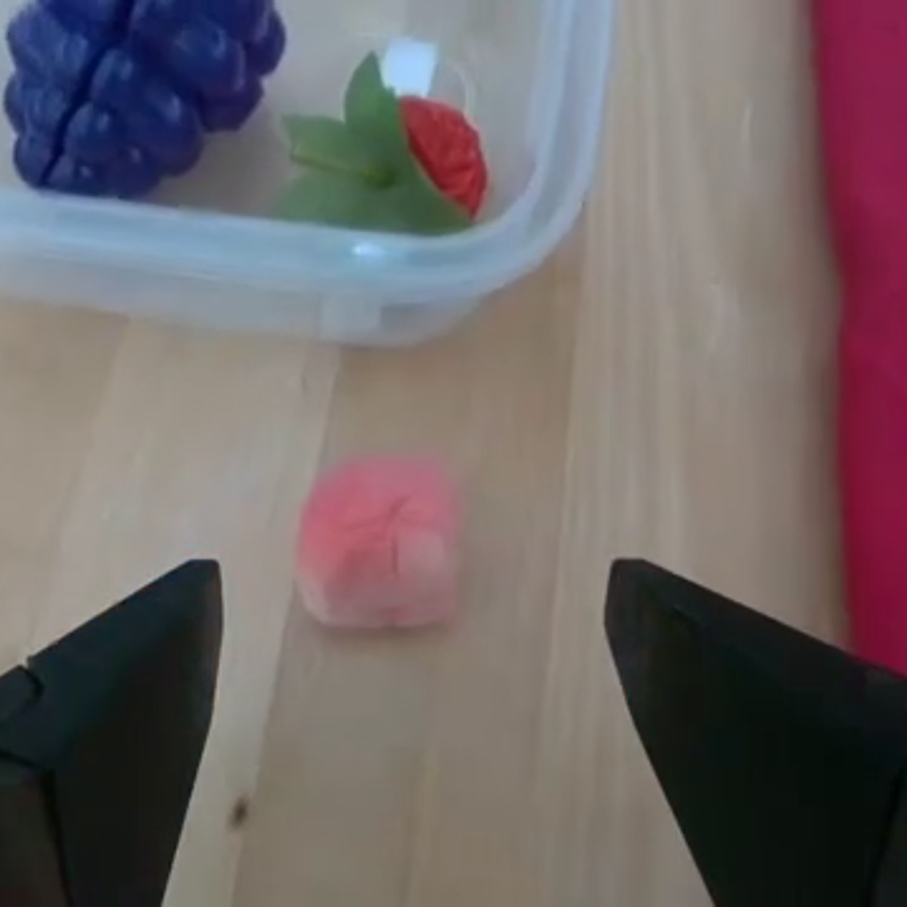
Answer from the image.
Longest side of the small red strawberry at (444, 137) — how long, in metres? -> approx. 0.023 m
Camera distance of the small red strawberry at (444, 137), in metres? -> approx. 0.152 m
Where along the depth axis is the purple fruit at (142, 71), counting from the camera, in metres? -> approx. 0.152 m
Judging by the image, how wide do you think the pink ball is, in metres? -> approx. 0.026 m
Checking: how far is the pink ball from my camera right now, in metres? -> approx. 0.128 m
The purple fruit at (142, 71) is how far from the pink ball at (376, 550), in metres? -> approx. 0.100 m
